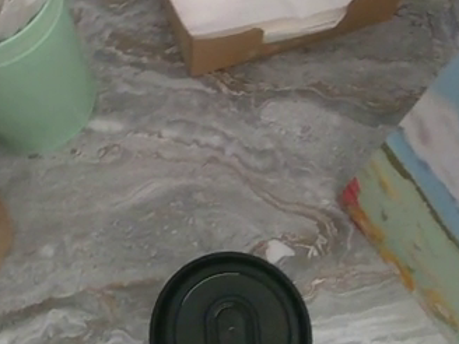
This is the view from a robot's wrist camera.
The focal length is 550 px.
Q: Which way should the gripper move sideways to back away from the mint cup at (27, 87), right or left, from the camera's view?
A: right
Q: Which edge of the photo, right or left, is the mint cup at (27, 87) nearer to?
A: left
